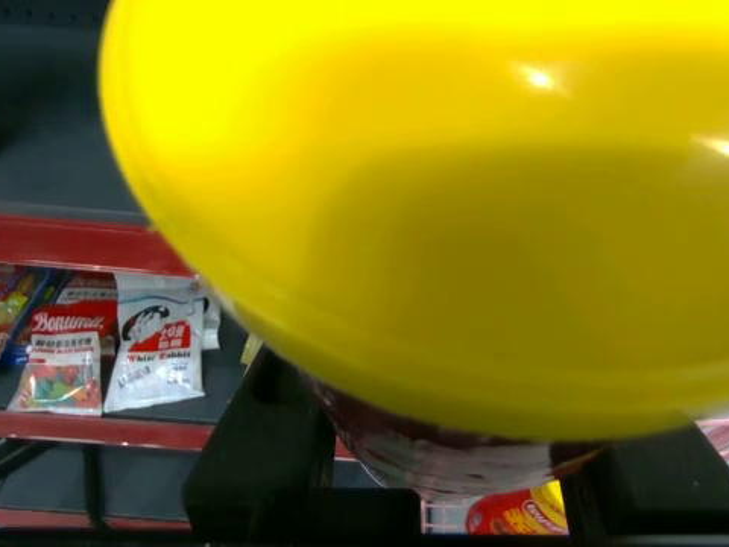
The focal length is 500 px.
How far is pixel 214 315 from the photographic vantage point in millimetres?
798

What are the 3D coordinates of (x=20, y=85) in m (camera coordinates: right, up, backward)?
(-0.338, 0.185, -0.516)

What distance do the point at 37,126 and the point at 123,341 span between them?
1.239ft

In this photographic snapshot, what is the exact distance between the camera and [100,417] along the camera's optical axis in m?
0.735

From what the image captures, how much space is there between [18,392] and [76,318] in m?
0.123

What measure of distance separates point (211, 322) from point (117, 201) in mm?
412

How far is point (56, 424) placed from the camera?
0.740m

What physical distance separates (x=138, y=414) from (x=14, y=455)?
519mm

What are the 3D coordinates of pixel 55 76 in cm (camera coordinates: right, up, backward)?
(-31.2, 20.0, -52.8)

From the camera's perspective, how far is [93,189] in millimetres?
416

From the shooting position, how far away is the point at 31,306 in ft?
2.659

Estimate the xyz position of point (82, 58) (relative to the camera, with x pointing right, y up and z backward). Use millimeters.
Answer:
(-299, 230, -553)

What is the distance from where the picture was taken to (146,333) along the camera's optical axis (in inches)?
30.18

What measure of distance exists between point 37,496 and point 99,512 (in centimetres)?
13.1

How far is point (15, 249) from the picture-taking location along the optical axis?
1.342 ft

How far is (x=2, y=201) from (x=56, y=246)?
0.182 feet

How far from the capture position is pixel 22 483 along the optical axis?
104.3cm

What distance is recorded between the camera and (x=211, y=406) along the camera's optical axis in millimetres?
738
